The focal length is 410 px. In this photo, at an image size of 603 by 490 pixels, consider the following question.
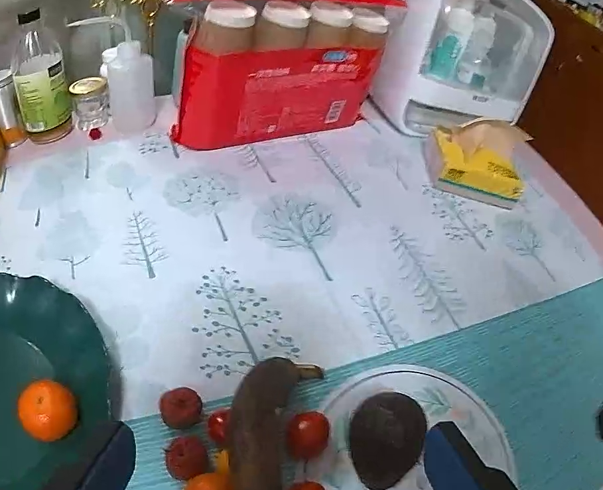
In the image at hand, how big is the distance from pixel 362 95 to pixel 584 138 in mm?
1667

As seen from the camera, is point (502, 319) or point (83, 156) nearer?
point (502, 319)

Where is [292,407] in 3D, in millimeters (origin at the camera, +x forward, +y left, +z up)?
(300, 6, -126)

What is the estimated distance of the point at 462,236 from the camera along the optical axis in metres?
0.489

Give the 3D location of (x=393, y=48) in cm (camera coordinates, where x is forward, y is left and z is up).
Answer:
(56.5, -14.1, 30.5)

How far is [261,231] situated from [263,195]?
2.31 inches

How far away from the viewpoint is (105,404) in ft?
0.813

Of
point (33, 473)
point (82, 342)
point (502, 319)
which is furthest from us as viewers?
point (502, 319)

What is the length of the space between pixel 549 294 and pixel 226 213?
41.1 cm

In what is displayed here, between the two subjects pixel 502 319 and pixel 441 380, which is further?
pixel 502 319

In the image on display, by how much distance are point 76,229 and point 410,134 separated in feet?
1.652

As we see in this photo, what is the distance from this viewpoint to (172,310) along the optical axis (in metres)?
0.341

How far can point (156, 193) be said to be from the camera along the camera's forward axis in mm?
440

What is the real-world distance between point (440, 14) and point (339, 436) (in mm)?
538

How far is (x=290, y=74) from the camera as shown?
0.467m

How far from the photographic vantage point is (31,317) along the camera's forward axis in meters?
0.292

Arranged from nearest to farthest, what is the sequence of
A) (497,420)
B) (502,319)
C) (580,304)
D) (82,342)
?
1. (82,342)
2. (497,420)
3. (502,319)
4. (580,304)

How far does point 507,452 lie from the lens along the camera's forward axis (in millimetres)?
302

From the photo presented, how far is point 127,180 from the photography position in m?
0.449

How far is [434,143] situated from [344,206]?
0.195m

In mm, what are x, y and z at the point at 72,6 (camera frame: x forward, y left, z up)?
(471, 328, 381)

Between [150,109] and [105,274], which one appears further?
[150,109]

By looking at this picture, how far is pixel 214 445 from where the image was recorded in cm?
26.7
